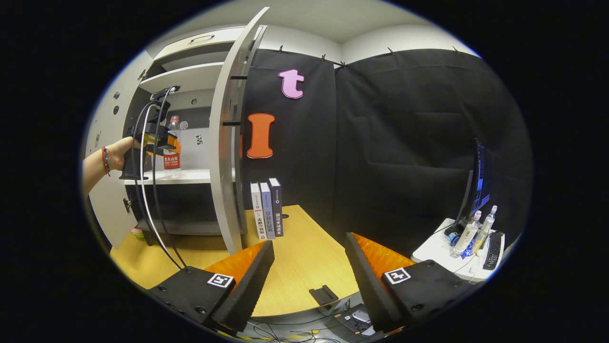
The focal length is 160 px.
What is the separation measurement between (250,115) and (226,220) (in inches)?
31.11

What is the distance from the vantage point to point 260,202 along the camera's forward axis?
550mm

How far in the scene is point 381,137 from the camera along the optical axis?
0.83 metres

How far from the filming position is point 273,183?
0.62 meters

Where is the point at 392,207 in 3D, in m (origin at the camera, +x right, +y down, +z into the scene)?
(0.524, 0.224, 0.800)

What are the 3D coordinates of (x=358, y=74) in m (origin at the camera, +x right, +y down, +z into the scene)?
(0.409, -0.891, 0.885)

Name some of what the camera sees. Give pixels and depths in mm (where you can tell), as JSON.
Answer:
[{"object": "small white stand", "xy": [456, 257]}, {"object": "wooden table", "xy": [294, 257], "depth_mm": 517}]

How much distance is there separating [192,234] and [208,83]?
2.355ft

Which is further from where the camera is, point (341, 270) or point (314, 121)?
point (314, 121)

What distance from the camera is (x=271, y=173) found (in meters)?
0.92

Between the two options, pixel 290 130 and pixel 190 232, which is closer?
pixel 190 232

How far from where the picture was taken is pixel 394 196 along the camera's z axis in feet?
2.58

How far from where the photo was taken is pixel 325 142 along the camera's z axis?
1040 mm

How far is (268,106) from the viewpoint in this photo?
85.7 cm

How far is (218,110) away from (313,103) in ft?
3.12

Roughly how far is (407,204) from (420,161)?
28.3 centimetres

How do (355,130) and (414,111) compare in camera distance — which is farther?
(355,130)

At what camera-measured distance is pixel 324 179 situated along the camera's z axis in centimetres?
108.1
